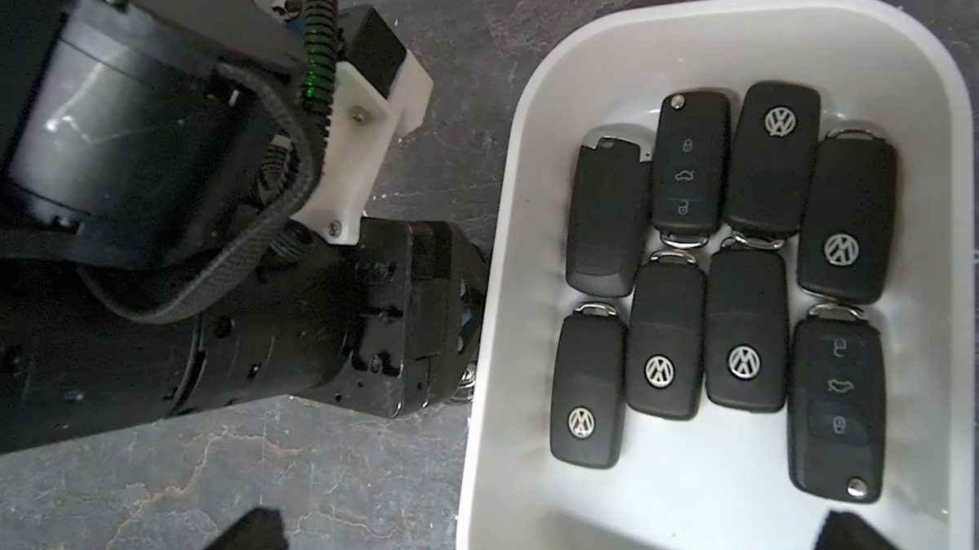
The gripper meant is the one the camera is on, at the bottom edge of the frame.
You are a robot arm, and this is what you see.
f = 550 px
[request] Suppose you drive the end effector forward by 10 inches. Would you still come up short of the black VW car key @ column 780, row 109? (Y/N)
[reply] N
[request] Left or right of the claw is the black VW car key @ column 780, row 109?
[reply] right
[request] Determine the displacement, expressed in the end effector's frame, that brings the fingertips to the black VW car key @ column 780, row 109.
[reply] 3.7 inches right, 0.8 inches up and 6.8 inches forward
